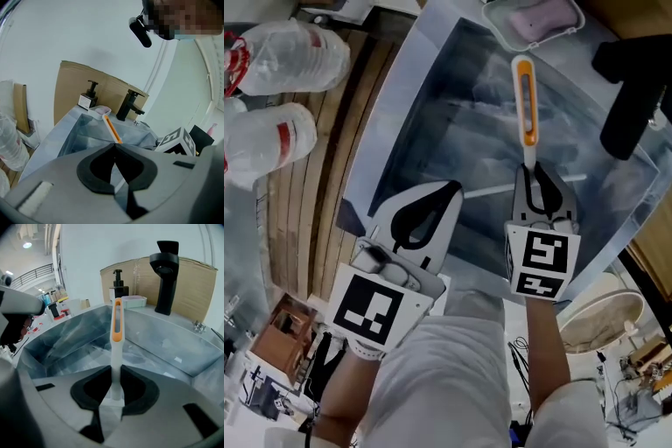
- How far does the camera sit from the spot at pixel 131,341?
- about 26.3 cm
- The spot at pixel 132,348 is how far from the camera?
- about 23.7 cm
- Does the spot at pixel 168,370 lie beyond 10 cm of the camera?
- yes
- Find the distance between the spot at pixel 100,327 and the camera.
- about 29.3 cm
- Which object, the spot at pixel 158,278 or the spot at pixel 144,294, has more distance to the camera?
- the spot at pixel 144,294
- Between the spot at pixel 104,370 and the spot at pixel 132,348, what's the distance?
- about 17.0 cm
